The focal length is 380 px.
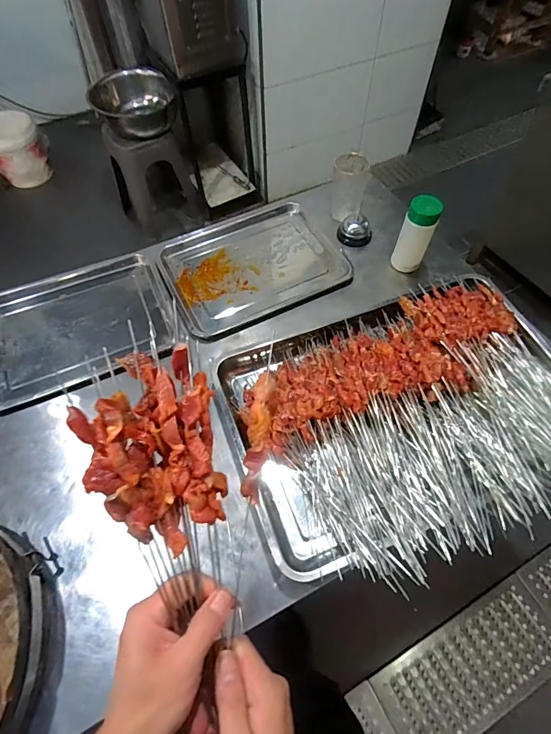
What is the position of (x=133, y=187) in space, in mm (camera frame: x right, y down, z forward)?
(-714, -901, 1928)

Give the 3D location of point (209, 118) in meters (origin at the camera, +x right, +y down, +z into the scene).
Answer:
(-0.379, -1.430, 2.211)

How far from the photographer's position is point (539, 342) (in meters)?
0.711

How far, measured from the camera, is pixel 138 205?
2.015 meters

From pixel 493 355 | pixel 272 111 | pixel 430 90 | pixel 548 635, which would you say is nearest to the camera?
pixel 493 355

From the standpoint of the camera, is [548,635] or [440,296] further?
[548,635]

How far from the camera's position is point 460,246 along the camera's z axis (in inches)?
76.43

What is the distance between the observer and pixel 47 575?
1.797ft

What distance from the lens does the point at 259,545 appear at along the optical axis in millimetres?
583

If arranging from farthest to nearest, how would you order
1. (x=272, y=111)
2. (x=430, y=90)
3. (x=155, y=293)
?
(x=430, y=90), (x=272, y=111), (x=155, y=293)

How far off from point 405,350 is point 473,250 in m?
1.448

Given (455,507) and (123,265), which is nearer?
(455,507)

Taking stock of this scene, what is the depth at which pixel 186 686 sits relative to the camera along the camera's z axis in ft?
0.848

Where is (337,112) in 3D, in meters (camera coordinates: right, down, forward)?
(0.301, -1.242, 1.872)

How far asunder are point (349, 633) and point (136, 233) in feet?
6.045

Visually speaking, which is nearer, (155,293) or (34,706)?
(34,706)

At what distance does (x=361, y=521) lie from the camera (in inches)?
22.50

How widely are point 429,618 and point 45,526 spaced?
112.9cm

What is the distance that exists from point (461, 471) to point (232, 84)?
2.205 metres

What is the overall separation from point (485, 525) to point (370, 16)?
6.395ft

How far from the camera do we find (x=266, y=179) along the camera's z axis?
2003 millimetres

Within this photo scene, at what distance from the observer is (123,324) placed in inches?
32.04

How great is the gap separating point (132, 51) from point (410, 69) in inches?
50.08
